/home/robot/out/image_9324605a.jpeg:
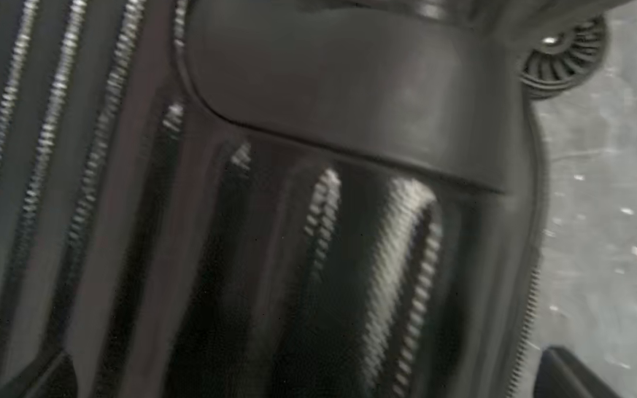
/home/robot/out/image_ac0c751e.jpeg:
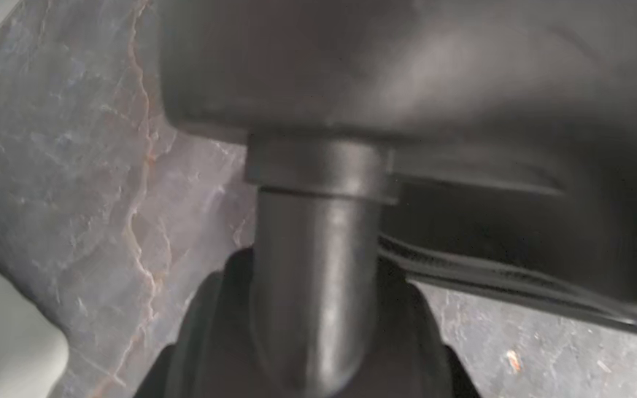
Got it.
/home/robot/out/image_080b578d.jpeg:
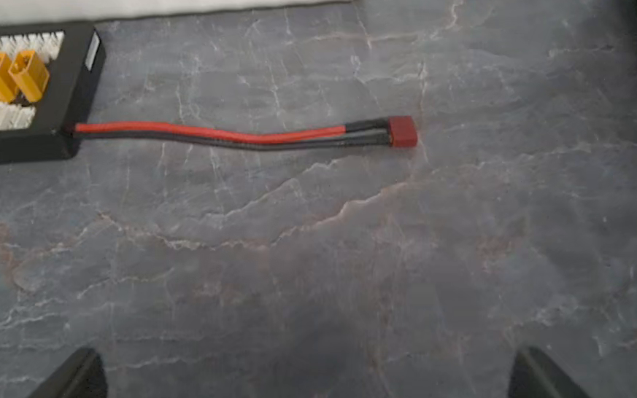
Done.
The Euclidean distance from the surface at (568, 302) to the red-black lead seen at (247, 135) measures 13.2 cm.
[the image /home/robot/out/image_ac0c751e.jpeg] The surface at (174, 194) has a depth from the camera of 26.8 cm.
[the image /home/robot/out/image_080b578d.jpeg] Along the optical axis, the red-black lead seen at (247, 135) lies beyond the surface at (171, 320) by 3.1 cm.
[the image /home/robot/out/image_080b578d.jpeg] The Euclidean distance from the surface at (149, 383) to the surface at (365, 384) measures 6.8 cm.
